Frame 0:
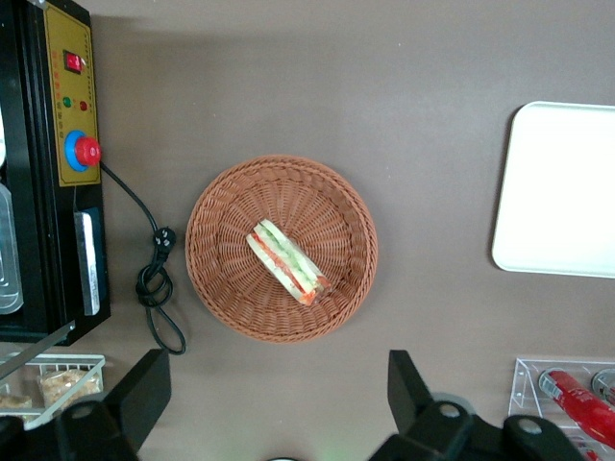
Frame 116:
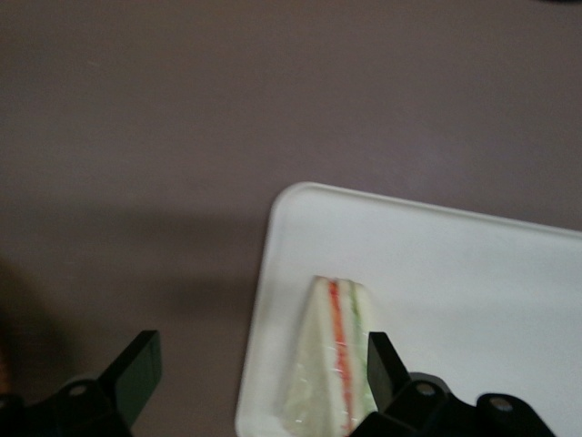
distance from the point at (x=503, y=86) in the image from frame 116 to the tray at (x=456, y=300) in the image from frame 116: 8.2 inches.
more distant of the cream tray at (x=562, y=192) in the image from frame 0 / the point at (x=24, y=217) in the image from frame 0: The cream tray at (x=562, y=192) in the image from frame 0.
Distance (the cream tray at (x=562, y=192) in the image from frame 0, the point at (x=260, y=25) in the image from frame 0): 21.2 inches.
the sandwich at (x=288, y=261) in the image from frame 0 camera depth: 20.8 inches.
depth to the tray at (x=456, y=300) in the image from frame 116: 13.5 inches.
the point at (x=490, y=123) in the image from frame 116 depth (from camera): 13.0 inches.
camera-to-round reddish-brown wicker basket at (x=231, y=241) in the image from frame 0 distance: 24.0 inches.
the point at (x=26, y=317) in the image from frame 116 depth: 13.2 inches.
